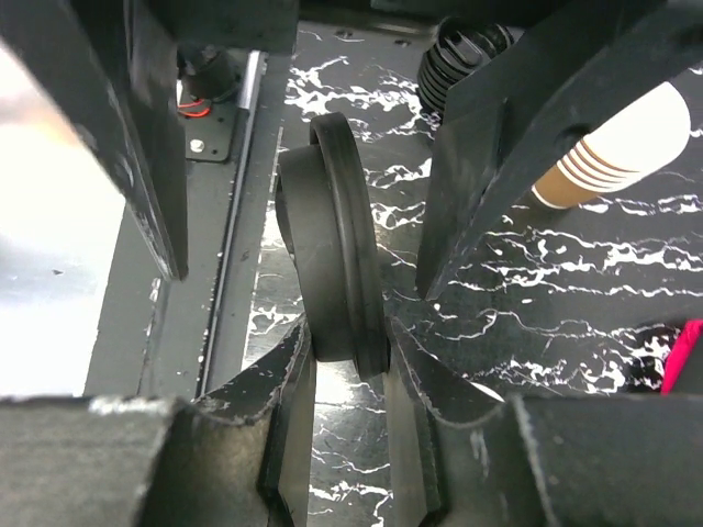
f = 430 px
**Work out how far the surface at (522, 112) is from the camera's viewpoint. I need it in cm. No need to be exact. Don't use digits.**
ten centimetres

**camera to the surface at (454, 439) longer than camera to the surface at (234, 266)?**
no

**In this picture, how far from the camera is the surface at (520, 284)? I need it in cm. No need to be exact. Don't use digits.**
forty-six centimetres

